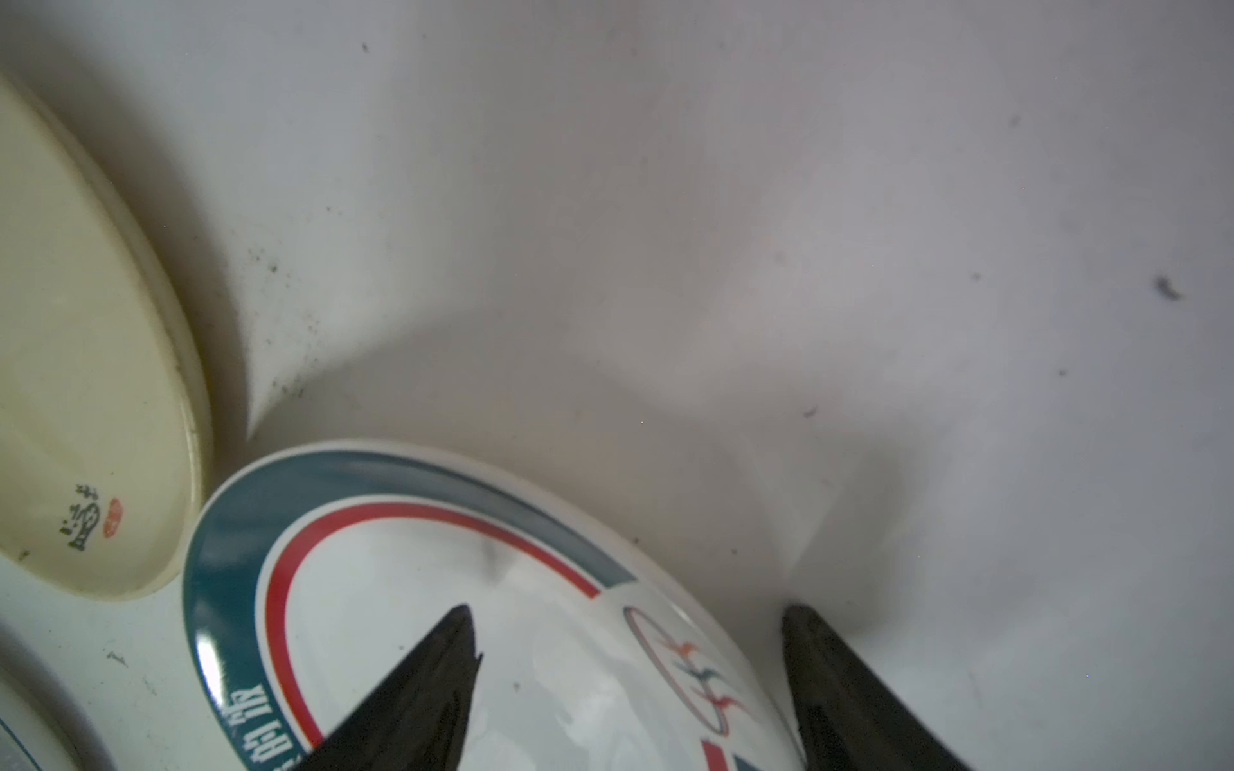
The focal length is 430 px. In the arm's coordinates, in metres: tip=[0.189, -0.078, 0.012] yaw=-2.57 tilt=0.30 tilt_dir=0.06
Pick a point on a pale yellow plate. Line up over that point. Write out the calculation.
Pale yellow plate: at (126, 367)
Going straight down, the gripper lands at: (626, 605)
Error right in the picture ≈ -0.137 m
Error up in the picture ≈ 0.044 m
Picture right, in the arm's axes = (cos(yaw), sin(yaw)) = (cos(-2.57), sin(-2.57)) = (-0.841, -0.541)
Picture up, in the arm's axes = (-sin(yaw), cos(yaw)) = (0.541, -0.841)
Move = error right × picture right + error up × picture up = -0.137 × (-0.841, -0.541) + 0.044 × (0.541, -0.841) = (0.139, 0.037) m
Goal = tip + move = (0.189, -0.078) + (0.139, 0.037) = (0.328, -0.041) m
Distance to move = √(0.139² + 0.037²) = 0.144 m
Already lined up (within 0.02 m)? 0.144 ≥ 0.02, so no
